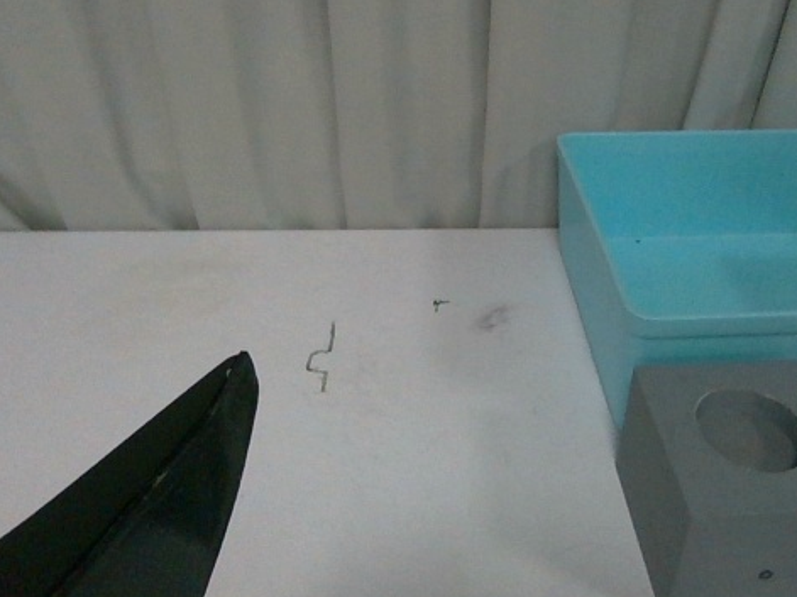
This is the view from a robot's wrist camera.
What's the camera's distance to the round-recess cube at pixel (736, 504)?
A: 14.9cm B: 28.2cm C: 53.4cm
B
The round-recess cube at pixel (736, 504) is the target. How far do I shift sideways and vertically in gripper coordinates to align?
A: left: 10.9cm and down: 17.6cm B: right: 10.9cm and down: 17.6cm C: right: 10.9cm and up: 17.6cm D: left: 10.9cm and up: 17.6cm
B
